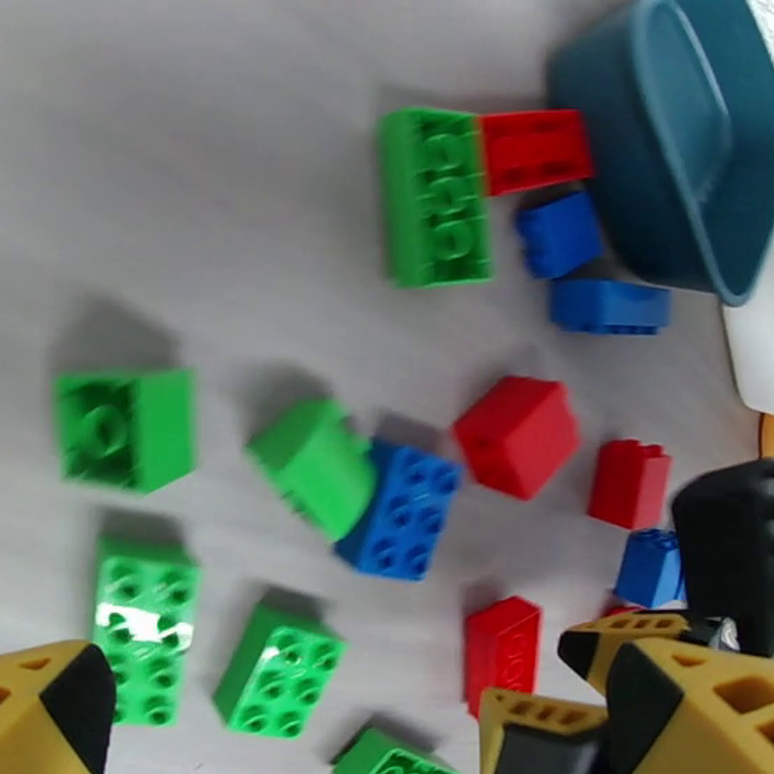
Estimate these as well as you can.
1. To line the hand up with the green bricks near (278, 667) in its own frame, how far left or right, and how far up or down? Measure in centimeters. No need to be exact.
left by 2 centimeters; down by 9 centimeters
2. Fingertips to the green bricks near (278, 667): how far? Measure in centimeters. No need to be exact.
11 centimeters
